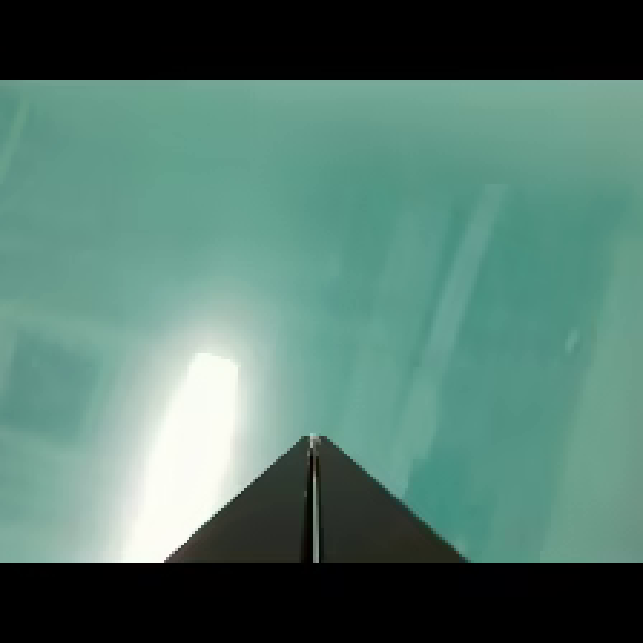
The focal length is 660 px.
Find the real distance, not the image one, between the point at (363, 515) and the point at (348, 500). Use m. around 0.007m
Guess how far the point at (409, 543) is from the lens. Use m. around 0.110m
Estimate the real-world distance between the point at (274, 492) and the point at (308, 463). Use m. around 0.019m
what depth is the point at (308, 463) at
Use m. around 0.148m
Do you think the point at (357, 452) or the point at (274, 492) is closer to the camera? the point at (274, 492)
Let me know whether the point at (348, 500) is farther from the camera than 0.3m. no
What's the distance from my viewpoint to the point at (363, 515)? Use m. around 0.122m
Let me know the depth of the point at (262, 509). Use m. around 0.123m
